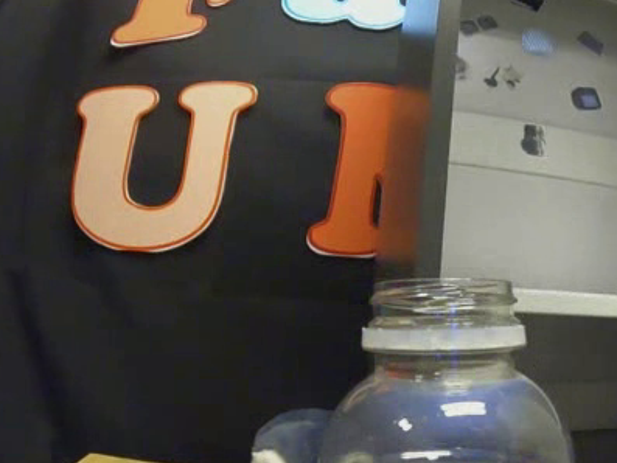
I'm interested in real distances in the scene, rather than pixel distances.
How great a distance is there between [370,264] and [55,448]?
2.360 ft

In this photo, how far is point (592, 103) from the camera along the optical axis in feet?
1.918

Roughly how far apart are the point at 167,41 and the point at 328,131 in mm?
373

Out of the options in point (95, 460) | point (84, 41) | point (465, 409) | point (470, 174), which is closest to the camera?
point (465, 409)

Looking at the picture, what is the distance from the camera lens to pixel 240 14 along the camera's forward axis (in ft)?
2.724

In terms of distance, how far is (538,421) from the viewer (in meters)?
0.090

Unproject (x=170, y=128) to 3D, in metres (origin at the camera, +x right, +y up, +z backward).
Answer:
(-0.235, 0.195, -0.793)

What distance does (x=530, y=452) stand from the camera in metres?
0.086

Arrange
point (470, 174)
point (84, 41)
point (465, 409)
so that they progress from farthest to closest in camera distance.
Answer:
point (84, 41), point (470, 174), point (465, 409)

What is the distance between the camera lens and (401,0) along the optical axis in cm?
83.4

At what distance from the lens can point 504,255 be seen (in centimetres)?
55.5

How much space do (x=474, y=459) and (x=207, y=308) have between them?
0.689m

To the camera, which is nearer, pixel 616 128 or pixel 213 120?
pixel 616 128

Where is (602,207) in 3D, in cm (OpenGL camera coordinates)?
(36.9, 4.5, -55.5)

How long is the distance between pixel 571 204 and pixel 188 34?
2.347 feet

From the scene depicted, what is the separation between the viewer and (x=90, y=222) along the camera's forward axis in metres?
0.779

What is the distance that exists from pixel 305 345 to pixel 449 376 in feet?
2.149

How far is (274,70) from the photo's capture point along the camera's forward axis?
800 mm

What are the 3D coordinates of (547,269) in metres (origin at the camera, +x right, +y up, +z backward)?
(0.288, -0.048, -0.550)

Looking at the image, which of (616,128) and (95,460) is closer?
(616,128)

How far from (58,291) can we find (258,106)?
48.1cm

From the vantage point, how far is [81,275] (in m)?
0.784

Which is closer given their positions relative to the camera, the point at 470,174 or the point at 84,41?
the point at 470,174
